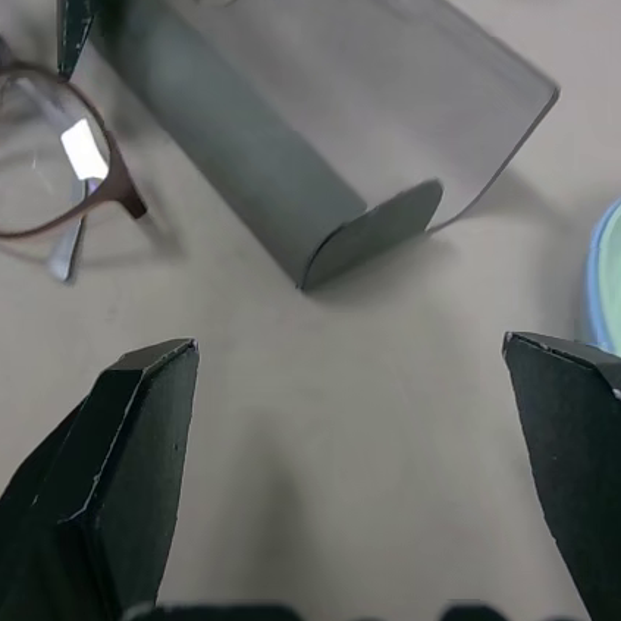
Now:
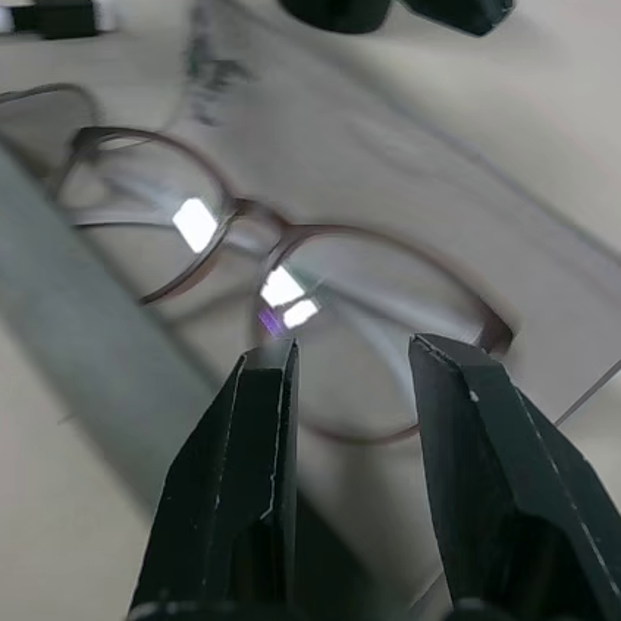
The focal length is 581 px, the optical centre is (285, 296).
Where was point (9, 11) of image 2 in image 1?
out of view
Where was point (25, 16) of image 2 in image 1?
out of view
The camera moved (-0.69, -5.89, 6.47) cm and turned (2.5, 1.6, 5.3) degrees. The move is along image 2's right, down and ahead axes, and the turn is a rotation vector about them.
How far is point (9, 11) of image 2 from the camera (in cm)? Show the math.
In image 1: out of view, so can't triangulate
Estimated depth ≈ 21.5 cm
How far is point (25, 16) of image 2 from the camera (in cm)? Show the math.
In image 1: out of view, so can't triangulate
Estimated depth ≈ 21.7 cm
